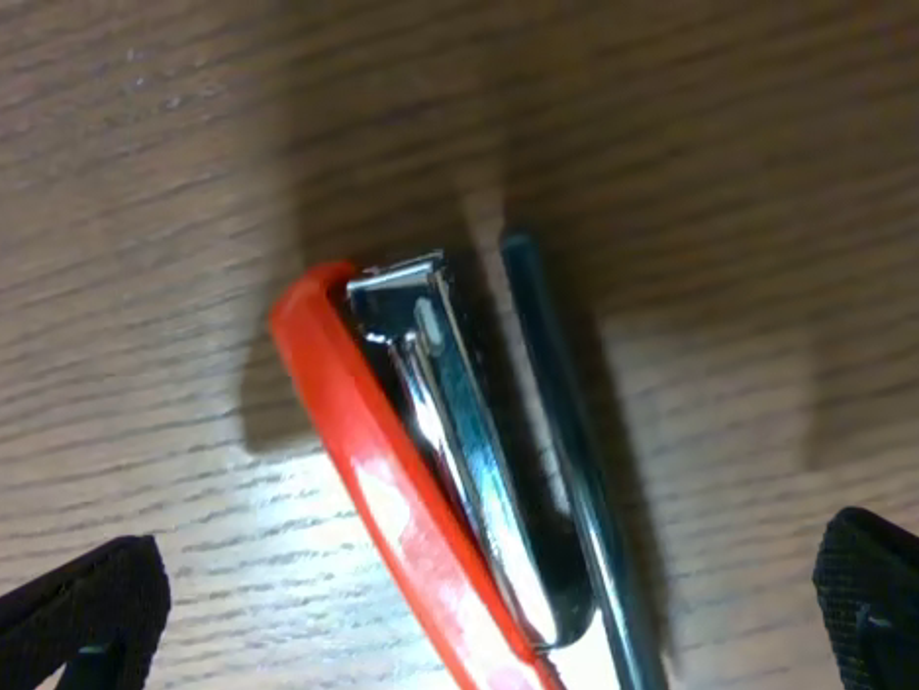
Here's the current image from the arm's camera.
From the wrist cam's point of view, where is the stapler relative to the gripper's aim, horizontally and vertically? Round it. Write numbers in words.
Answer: one centimetre left and four centimetres up
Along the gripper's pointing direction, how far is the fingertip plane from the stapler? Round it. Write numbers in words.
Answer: one centimetre
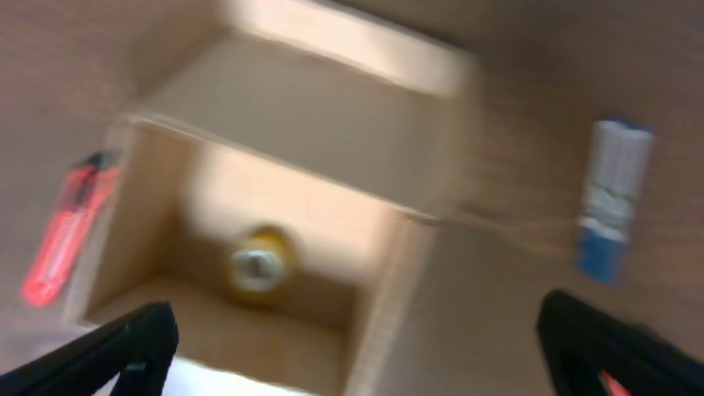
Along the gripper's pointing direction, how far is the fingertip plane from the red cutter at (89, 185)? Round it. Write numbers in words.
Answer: twenty-two centimetres
